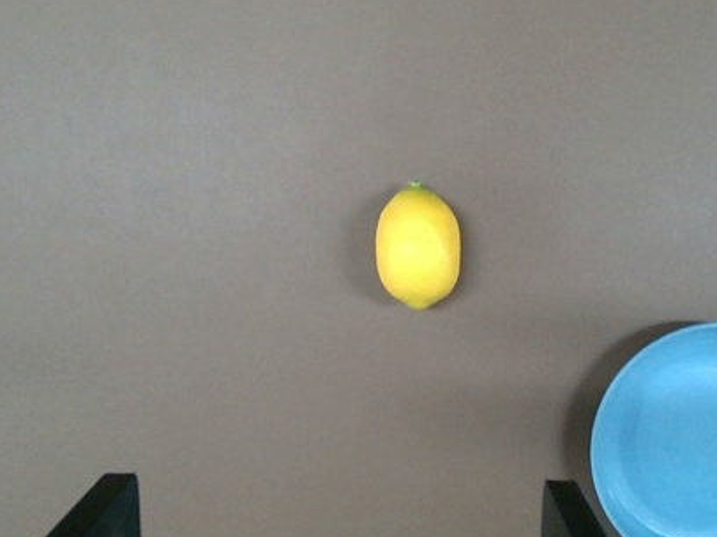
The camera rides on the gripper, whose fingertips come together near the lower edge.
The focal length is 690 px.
tool tip to the lemon:
0.327 meters
